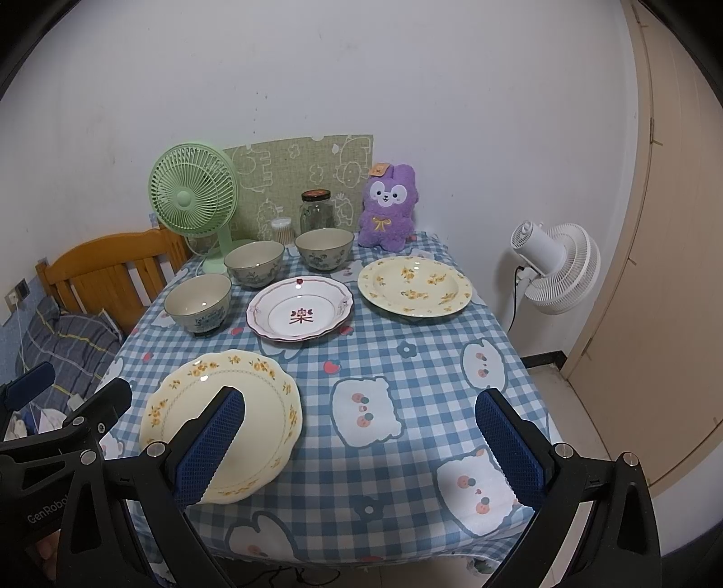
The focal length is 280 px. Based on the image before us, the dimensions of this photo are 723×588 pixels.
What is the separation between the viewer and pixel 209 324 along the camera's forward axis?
401mm

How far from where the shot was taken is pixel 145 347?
40.2 cm

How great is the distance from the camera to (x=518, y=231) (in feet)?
2.215

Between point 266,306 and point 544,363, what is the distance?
1.428m

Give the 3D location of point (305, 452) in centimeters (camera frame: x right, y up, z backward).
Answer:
(-6.0, -15.7, -27.5)

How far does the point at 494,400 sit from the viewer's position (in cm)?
9.4

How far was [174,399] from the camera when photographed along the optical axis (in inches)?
11.82

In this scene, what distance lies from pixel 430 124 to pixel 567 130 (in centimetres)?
49.5

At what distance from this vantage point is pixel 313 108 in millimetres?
552

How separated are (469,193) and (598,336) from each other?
933 mm

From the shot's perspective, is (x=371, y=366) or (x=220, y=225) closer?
(x=371, y=366)

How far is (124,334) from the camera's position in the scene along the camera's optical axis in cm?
83.7

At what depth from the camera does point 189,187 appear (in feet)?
1.417

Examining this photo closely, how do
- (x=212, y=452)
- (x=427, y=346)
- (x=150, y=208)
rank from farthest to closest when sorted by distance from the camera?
(x=150, y=208) → (x=427, y=346) → (x=212, y=452)

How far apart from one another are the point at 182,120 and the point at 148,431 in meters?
0.740

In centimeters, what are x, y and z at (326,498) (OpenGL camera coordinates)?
(-3.3, -18.9, -23.3)

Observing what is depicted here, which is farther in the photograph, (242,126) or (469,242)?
(469,242)

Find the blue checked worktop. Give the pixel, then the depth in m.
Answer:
[407, 362], 0.382 m
